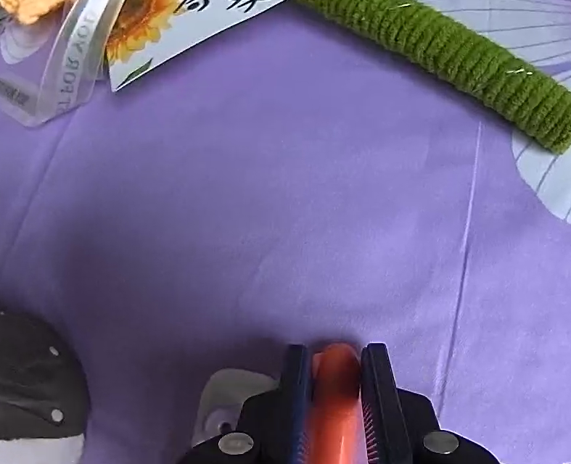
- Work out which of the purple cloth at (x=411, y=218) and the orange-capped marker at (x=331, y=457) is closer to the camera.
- The orange-capped marker.
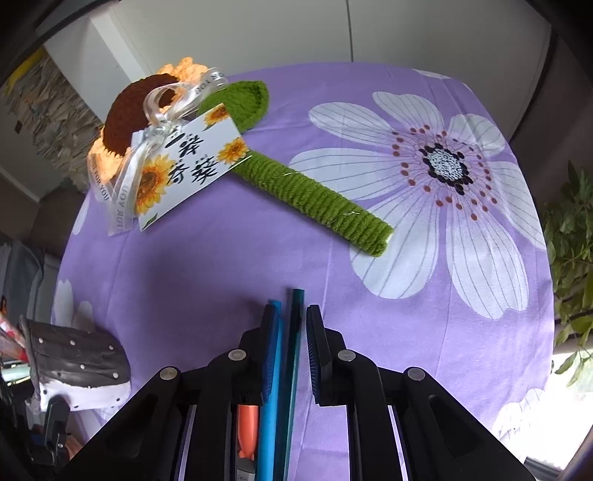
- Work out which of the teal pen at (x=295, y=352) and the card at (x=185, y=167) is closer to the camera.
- The teal pen.
